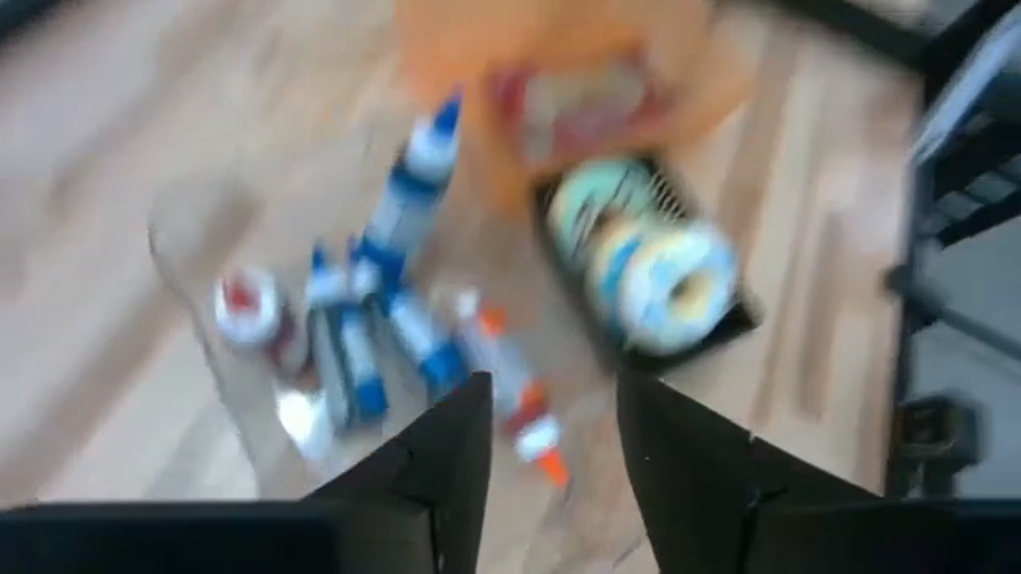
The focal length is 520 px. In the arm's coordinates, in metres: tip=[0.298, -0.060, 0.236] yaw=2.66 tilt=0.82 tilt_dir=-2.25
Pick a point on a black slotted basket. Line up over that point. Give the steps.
Black slotted basket: at (622, 357)
Spot straight below the gripper: (450, 488)
Offset right in the picture: about 0.104 m
Offset up in the picture: about 0.078 m
Picture right, in the arm's axes = (cos(yaw), sin(yaw)) = (cos(2.66), sin(2.66)) = (-0.886, 0.463)
Picture up, in the arm's axes = (-sin(yaw), cos(yaw)) = (-0.463, -0.886)
Move = offset right * picture right + offset up * picture up = 0.104 * (-0.886, 0.463) + 0.078 * (-0.463, -0.886) = (-0.128, -0.021) m
Goal = tip + move = (0.298, -0.060) + (-0.128, -0.021) = (0.170, -0.081) m
Length of the move = sqrt((-0.128)^2 + (-0.021)^2) = 0.130 m
Already lined up (within 0.02 m)? 0.130 >= 0.02, so no
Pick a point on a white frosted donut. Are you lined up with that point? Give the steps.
White frosted donut: at (678, 281)
Spot straight below the gripper: (450, 488)
Offset right in the picture: about 0.135 m
Offset up in the picture: about 0.122 m
Picture right, in the arm's axes = (cos(yaw), sin(yaw)) = (cos(2.66), sin(2.66)) = (-0.886, 0.463)
Picture up, in the arm's axes = (-sin(yaw), cos(yaw)) = (-0.463, -0.886)
Move = offset right * picture right + offset up * picture up = 0.135 * (-0.886, 0.463) + 0.122 * (-0.463, -0.886) = (-0.176, -0.046) m
Goal = tip + move = (0.298, -0.060) + (-0.176, -0.046) = (0.122, -0.106) m
Length of the move = sqrt((-0.176)^2 + (-0.046)^2) = 0.182 m
Lined up (within 0.02 m)? 0.182 >= 0.02, so no
